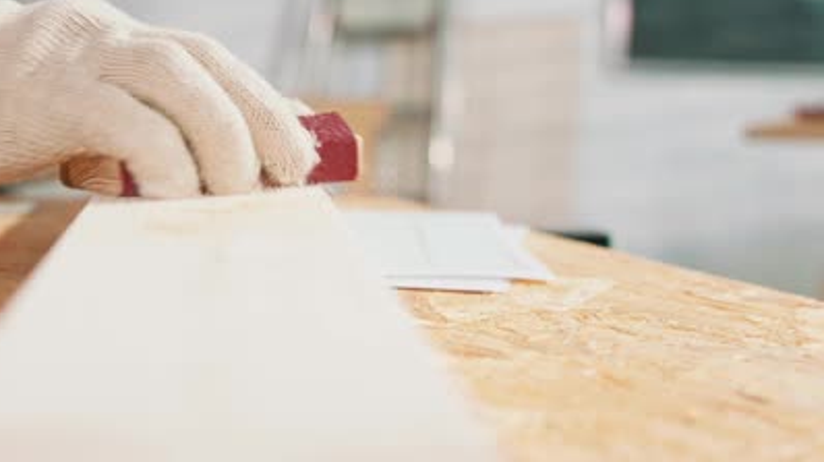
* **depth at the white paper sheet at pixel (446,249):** 33 inches
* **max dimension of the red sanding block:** 6 inches
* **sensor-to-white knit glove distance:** 27 inches
